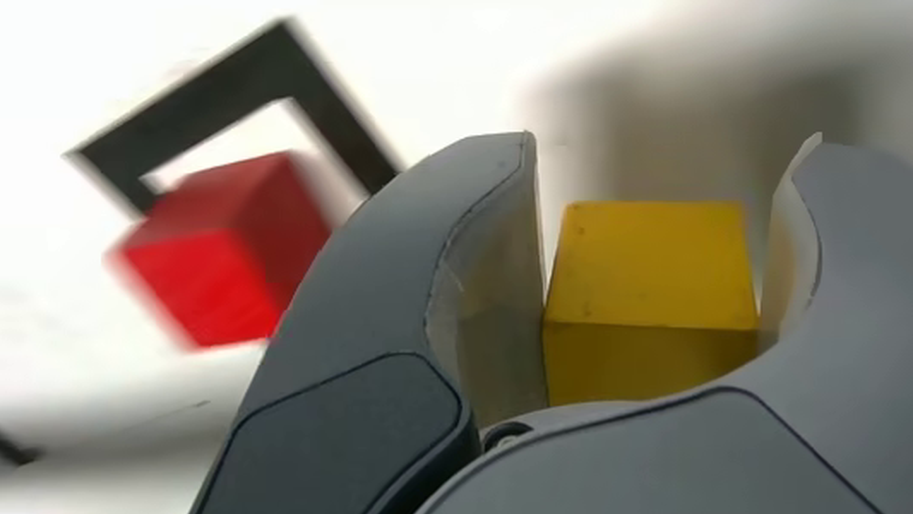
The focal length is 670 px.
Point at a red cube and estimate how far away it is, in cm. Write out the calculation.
Pixel: (225, 247)
Endpoints: (166, 309), (305, 185)
Size in the image = √((305 − 166)² + (309 − 185)²) = 186 px
True size ≈ 5.3 cm
Distance = focal length × true size ÷ size in the image = 670 × 5.3 ÷ 186 = 19.1 cm
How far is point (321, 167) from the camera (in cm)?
20.6
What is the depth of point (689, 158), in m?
0.19
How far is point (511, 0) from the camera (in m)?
0.17
